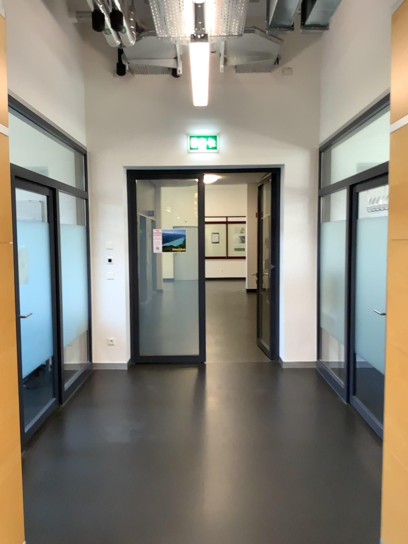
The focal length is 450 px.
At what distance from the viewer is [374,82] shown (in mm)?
3545

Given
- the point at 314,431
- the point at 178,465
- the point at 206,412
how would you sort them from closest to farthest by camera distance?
1. the point at 178,465
2. the point at 314,431
3. the point at 206,412

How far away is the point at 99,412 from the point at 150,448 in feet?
2.94

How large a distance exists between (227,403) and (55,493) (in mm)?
1827

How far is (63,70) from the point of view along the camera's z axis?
14.8 ft

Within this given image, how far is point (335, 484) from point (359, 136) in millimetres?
2786

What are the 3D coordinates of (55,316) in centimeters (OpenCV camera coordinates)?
(-137, 47, 417)

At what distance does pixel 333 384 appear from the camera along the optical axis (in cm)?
463

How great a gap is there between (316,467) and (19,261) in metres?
2.72

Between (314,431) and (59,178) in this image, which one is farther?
(59,178)

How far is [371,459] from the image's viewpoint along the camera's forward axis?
10.4ft

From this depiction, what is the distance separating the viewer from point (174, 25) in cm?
374

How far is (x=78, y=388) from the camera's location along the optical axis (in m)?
4.73

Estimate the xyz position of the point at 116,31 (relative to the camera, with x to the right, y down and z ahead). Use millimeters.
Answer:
(-743, -2017, 3879)

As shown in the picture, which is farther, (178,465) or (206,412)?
(206,412)

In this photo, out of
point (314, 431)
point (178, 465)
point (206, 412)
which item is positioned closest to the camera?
point (178, 465)

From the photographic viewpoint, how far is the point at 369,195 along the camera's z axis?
3.84m

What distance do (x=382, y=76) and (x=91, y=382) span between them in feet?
13.3

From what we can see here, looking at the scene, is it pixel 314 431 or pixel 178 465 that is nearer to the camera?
pixel 178 465

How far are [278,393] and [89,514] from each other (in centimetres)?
237

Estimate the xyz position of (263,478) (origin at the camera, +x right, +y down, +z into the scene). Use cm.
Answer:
(40, 140, 297)

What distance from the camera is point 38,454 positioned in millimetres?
3332

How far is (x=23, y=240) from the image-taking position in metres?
3.74
